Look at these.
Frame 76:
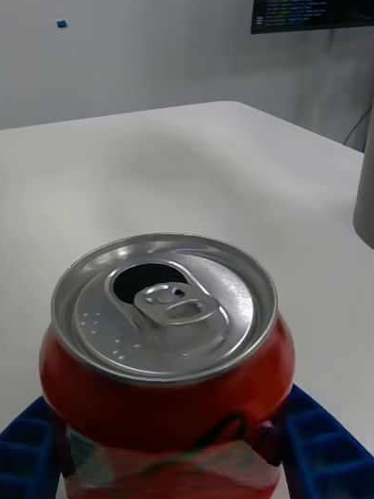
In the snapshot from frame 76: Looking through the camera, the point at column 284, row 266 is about 31.2 centimetres away.
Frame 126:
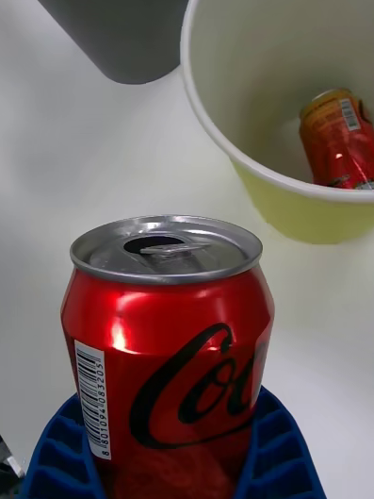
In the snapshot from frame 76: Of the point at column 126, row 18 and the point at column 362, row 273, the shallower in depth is the point at column 362, row 273.
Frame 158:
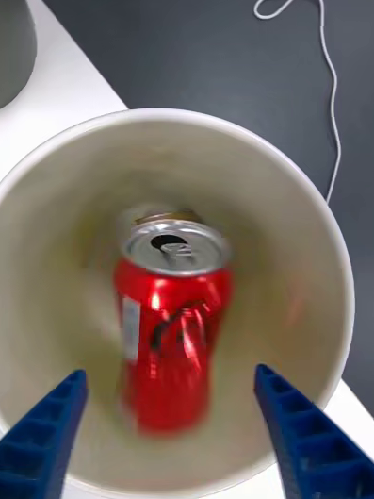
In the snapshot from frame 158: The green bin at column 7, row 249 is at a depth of 21.2 centimetres.
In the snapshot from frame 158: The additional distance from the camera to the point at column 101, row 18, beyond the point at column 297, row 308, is 26.0 centimetres.
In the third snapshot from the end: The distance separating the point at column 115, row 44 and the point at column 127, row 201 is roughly 120.5 centimetres.
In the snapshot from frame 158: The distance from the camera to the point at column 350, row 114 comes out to 61.7 centimetres.
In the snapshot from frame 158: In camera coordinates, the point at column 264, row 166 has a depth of 20.7 centimetres.
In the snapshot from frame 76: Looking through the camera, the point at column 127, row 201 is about 41.4 centimetres away.
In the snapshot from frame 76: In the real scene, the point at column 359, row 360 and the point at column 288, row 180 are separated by 28.0 centimetres, point to point.
